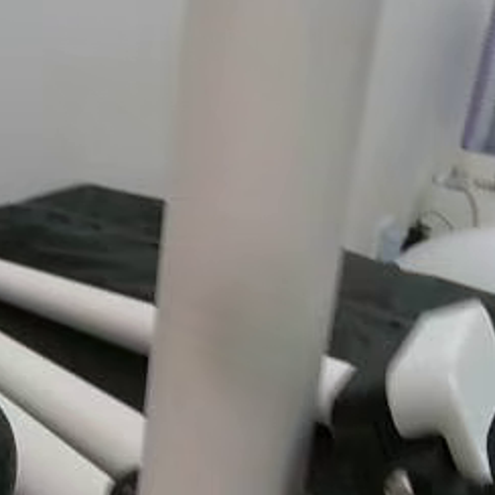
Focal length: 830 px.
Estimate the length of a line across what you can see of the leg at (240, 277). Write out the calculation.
True size ≈ 3.3 cm
Edge pixels: (159, 269), (335, 287)
Apparent size = √((335 − 159)² + (287 − 269)²) = 177 px
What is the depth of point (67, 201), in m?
0.769
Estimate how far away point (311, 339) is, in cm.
15.7
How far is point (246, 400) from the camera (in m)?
0.157
